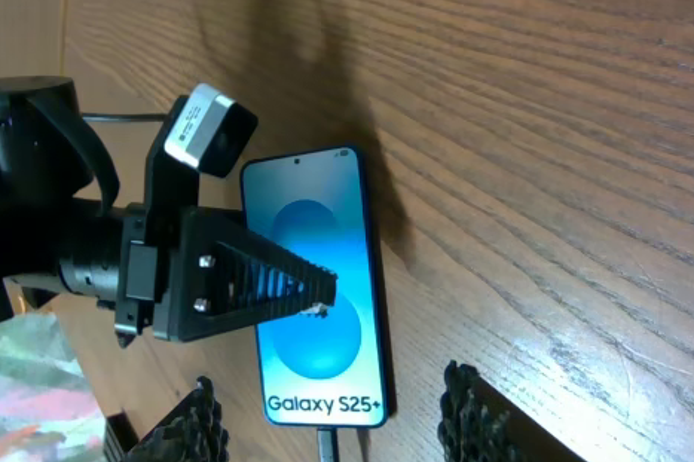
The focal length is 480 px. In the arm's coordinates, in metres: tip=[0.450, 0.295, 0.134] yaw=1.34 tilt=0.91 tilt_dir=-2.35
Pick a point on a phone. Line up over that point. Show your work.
Phone: at (302, 189)
Spot straight below the gripper: (581, 333)
Gap right in the image ≈ -0.138 m
Gap up in the image ≈ 0.065 m
Image right, in the arm's axes = (cos(yaw), sin(yaw)) = (cos(1.34), sin(1.34)) = (0.229, 0.973)
Image up, in the arm's axes = (-sin(yaw), cos(yaw)) = (-0.973, 0.229)
Move = gap right × image right + gap up × image up = -0.138 × (0.229, 0.973) + 0.065 × (-0.973, 0.229) = (-0.095, -0.119) m
Goal = tip + move = (0.450, 0.295) + (-0.095, -0.119) = (0.355, 0.176) m
Length of the move = √((-0.095)² + (-0.119)²) = 0.152 m
Lined up before the move (within 0.02 m)? 0.152 ≥ 0.02, so no
